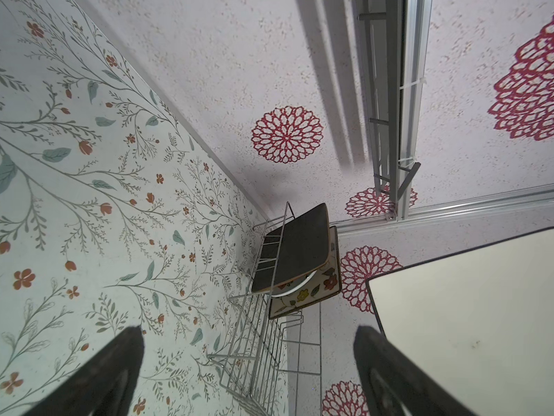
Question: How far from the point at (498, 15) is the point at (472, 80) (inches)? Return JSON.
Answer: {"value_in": 3.9}

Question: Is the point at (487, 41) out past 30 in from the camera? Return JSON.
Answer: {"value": false}

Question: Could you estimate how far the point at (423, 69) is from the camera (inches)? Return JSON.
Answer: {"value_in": 16.1}

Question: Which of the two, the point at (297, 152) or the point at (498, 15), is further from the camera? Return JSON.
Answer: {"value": "point at (297, 152)"}

